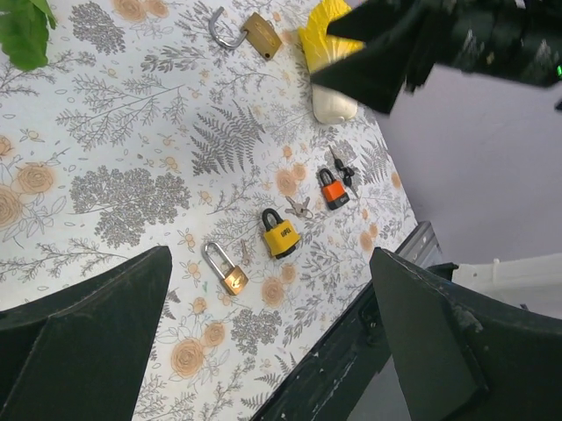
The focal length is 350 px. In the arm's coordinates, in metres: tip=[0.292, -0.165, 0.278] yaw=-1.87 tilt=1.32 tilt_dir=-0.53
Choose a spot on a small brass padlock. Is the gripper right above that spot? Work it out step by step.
Small brass padlock: pixel (234, 280)
Where the gripper would land: (92, 299)
Offset right in the picture ≈ 0.157 m
Offset up in the picture ≈ 0.037 m
Picture right, in the arm's axes = (cos(yaw), sin(yaw)) = (cos(-1.87), sin(-1.87)) = (-0.295, -0.956)
Picture up, in the arm's axes = (-sin(yaw), cos(yaw)) = (0.956, -0.295)
Move = offset right · picture right + offset up · picture up = 0.157 · (-0.295, -0.956) + 0.037 · (0.956, -0.295) = (-0.011, -0.161) m
New position = tip + move = (0.292, -0.165) + (-0.011, -0.161) = (0.281, -0.326) m
Distance to move = √((-0.011)² + (-0.161)²) = 0.161 m
Lined up (within 0.02 m)? 0.161 ≥ 0.02, so no
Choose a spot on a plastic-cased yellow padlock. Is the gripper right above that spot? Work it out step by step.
Plastic-cased yellow padlock: pixel (282, 237)
Where the gripper would land: (92, 299)
Offset right in the picture ≈ 0.218 m
Offset up in the picture ≈ 0.101 m
Picture right, in the arm's axes = (cos(yaw), sin(yaw)) = (cos(-1.87), sin(-1.87)) = (-0.295, -0.956)
Picture up, in the arm's axes = (-sin(yaw), cos(yaw)) = (0.956, -0.295)
Move = offset right · picture right + offset up · picture up = 0.218 · (-0.295, -0.956) + 0.101 · (0.956, -0.295) = (0.032, -0.238) m
New position = tip + move = (0.292, -0.165) + (0.032, -0.238) = (0.324, -0.403) m
Distance to move = √(0.032² + (-0.238)²) = 0.240 m
Lined up (within 0.02 m)? 0.240 ≥ 0.02, so no
